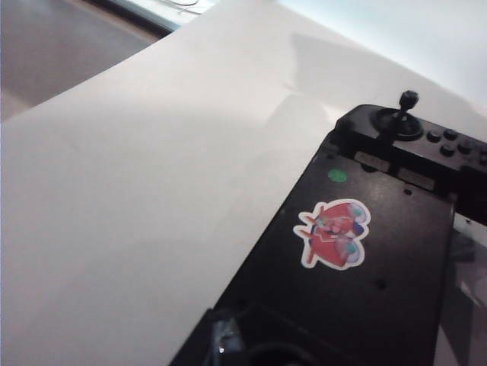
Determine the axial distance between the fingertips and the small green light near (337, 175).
It's 4.3in.

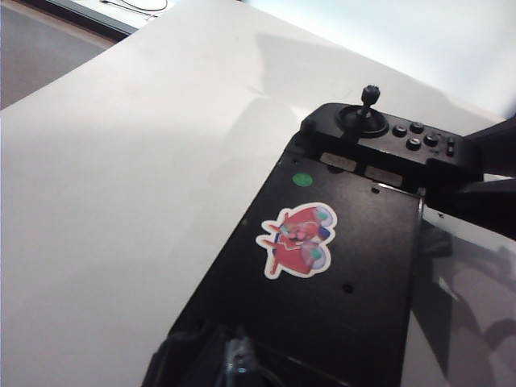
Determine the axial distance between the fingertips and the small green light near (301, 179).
It's 4.4in.

